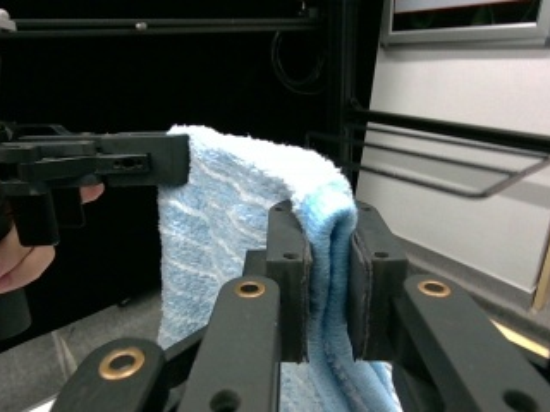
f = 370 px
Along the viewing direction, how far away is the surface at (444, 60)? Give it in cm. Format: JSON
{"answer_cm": 131.7}
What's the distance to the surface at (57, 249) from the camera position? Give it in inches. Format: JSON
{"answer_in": 47.5}
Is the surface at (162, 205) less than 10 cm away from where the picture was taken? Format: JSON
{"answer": false}
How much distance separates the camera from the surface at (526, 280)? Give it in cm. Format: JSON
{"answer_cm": 130.5}
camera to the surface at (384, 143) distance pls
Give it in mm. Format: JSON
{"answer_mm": 1655}
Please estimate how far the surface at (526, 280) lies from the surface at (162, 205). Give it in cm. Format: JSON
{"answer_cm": 150.0}
